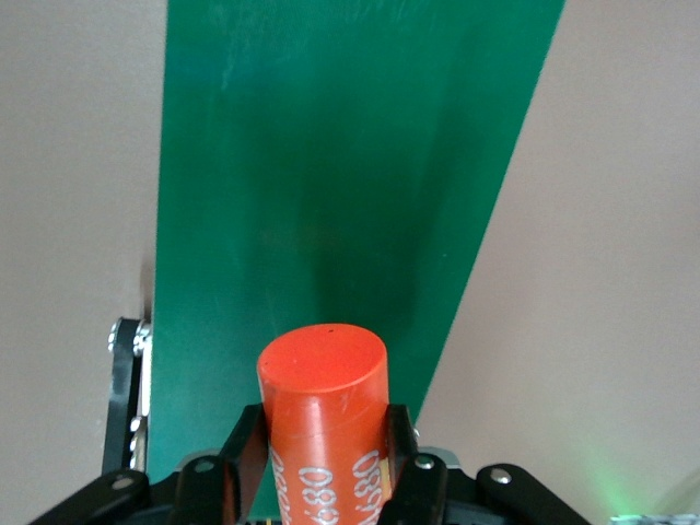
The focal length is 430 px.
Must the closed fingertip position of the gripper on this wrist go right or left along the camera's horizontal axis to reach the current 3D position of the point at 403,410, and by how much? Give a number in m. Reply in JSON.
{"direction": "right", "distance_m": 0.028}

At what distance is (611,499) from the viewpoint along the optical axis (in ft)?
1.454

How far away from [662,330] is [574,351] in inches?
3.16

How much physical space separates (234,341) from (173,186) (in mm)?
79

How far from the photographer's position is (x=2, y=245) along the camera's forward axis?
0.780ft

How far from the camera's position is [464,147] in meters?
0.184

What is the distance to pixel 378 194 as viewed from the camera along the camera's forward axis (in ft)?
0.614

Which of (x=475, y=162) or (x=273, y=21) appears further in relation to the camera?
(x=475, y=162)

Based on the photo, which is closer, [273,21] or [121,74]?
[273,21]

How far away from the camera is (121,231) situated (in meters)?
0.246

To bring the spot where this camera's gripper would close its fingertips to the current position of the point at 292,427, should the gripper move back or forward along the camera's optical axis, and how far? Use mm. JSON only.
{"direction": "back", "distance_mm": 29}

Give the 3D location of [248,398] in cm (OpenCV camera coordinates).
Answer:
(-5.5, 6.9, 22.2)

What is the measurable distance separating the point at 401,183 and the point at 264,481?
0.196 metres

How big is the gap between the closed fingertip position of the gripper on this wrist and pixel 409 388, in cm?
8.3

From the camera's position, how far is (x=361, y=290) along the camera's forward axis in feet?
0.673

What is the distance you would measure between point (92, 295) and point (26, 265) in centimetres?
3.8

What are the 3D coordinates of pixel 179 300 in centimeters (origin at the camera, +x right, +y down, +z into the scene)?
(-8.0, 1.5, 19.5)

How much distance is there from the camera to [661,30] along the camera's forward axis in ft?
0.824

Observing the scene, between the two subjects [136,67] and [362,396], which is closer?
[362,396]

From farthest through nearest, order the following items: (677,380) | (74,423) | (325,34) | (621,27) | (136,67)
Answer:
1. (677,380)
2. (74,423)
3. (621,27)
4. (136,67)
5. (325,34)

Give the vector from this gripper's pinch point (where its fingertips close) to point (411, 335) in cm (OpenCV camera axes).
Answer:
(4.1, -2.7, 5.6)

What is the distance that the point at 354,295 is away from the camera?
20.6cm

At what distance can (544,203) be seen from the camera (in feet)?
0.940

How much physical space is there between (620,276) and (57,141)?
0.382 meters

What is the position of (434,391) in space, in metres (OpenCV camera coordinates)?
(0.065, 0.099, 0.338)

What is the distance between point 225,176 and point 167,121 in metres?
0.029

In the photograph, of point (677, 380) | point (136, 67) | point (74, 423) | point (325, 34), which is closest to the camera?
point (325, 34)
